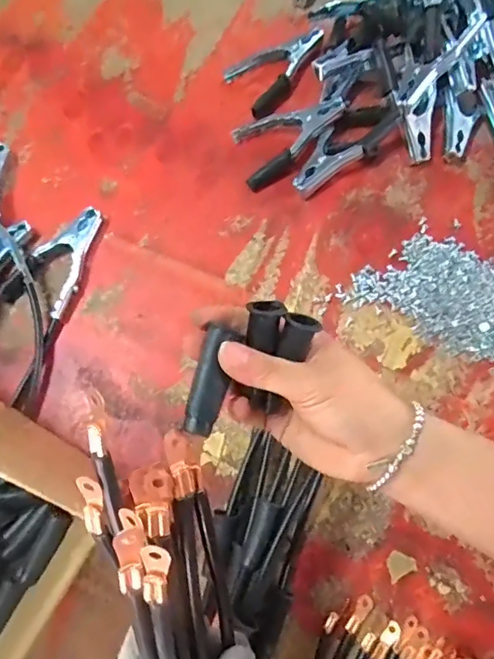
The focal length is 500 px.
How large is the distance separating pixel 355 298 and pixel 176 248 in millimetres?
221

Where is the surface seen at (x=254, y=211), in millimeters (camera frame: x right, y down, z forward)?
(10, -143, 614)

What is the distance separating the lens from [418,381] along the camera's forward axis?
55.7 centimetres

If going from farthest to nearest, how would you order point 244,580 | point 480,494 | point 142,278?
point 142,278 → point 244,580 → point 480,494

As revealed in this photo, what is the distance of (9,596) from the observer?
1.509 ft

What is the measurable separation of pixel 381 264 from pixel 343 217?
75 mm

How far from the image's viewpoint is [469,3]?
1.972 ft

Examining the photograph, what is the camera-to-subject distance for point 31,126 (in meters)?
0.657

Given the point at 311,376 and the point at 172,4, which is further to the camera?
the point at 172,4

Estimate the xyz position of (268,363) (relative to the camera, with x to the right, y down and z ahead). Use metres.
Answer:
(0.012, 0.019, 0.274)

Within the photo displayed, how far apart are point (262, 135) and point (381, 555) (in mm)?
507

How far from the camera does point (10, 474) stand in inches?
14.37

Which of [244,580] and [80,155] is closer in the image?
[244,580]

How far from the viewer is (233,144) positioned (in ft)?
2.111

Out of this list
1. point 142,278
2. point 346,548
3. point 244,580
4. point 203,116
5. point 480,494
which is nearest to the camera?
point 480,494

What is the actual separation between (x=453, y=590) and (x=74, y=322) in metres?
0.491

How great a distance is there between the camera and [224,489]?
53.1cm

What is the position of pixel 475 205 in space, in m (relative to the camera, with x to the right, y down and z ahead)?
(0.279, -0.152, 0.617)

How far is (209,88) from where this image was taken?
67.4 centimetres

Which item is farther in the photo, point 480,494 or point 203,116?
point 203,116

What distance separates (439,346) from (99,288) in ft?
1.300

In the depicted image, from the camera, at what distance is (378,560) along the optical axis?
0.510 meters

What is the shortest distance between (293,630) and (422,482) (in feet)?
0.972
